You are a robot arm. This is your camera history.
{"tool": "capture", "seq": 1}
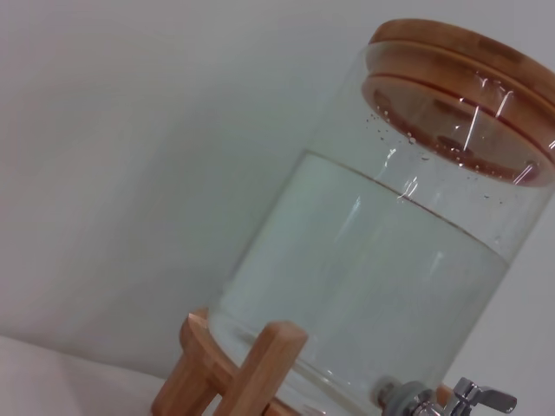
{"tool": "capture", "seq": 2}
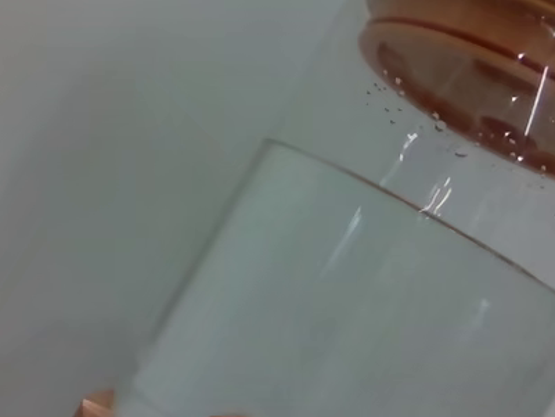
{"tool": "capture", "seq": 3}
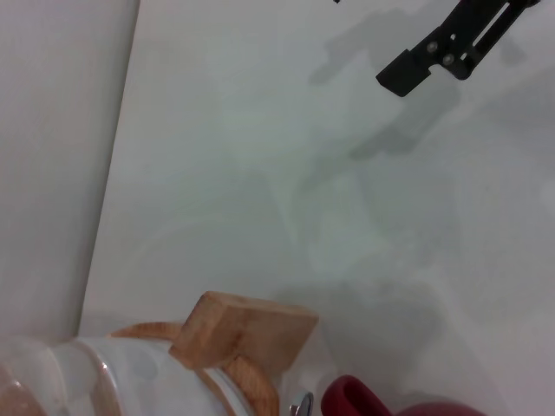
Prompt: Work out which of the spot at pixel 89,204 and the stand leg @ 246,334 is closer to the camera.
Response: The stand leg @ 246,334.

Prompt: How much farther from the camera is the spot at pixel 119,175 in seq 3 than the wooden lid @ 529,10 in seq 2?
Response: 15.1 cm.

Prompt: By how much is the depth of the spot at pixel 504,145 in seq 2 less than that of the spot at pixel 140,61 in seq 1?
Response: 10.0 cm.

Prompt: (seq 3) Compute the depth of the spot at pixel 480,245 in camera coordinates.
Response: Approximately 31.5 cm.

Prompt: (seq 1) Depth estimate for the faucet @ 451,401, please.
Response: Approximately 27.9 cm.

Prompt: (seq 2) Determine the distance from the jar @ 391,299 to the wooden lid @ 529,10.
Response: Approximately 10.5 cm.

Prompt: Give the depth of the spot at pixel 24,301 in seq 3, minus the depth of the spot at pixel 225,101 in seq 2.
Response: -7.0 cm.

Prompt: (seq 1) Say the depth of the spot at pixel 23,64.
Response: Approximately 37.8 cm.

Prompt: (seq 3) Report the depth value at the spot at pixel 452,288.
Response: Approximately 31.6 cm.

